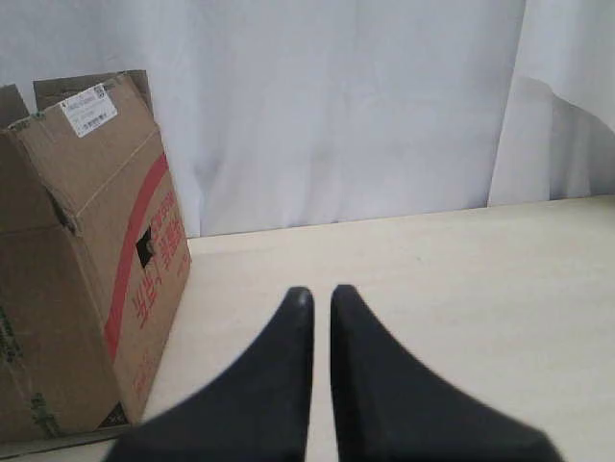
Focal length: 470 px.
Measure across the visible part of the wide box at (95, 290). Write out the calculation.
True size: about 33.9 cm
Edge pixels: (95, 76), (95, 430)
Size in the image = 430 - 76 = 354 px
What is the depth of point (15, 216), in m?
0.30
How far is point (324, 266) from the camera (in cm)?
59.2
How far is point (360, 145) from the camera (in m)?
0.67
